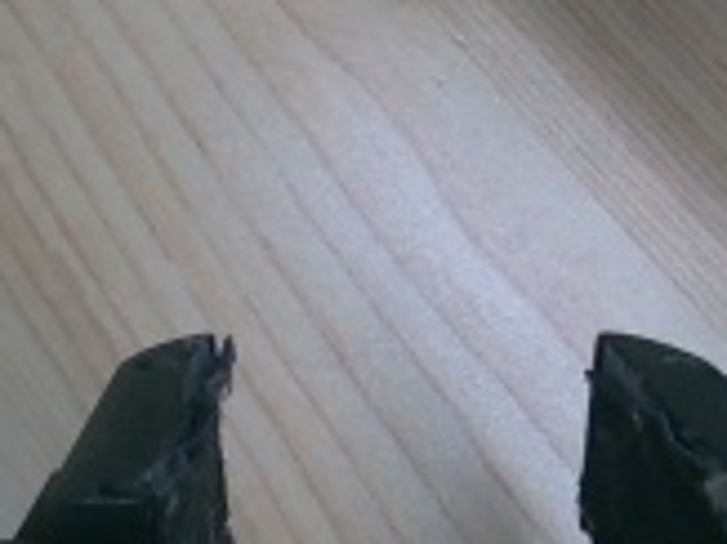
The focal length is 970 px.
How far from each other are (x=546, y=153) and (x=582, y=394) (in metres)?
0.040

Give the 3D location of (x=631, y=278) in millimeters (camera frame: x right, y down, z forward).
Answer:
(41, 1, 152)

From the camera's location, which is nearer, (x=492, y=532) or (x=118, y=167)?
(x=492, y=532)

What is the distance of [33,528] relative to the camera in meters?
0.072

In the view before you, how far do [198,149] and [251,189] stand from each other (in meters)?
0.012

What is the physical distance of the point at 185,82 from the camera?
0.168m

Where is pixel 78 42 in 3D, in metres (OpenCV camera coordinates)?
(-0.050, -0.040, 0.172)

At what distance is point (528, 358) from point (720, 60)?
0.194 feet

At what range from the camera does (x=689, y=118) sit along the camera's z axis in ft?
0.524

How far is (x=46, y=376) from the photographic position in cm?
15.3

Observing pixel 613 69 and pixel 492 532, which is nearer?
pixel 492 532

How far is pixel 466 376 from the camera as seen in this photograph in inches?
5.85

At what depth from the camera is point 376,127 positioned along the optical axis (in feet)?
0.535

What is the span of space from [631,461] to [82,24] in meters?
0.127

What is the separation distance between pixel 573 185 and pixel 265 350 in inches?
2.18

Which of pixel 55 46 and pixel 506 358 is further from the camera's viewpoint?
pixel 55 46

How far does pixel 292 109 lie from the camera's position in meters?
0.165

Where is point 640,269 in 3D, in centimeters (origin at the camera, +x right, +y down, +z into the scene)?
(4.3, 0.0, 15.2)

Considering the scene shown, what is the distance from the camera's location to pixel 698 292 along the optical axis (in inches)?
5.94

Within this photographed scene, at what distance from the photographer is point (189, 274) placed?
0.514 feet

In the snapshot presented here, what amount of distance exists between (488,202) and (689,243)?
0.032m
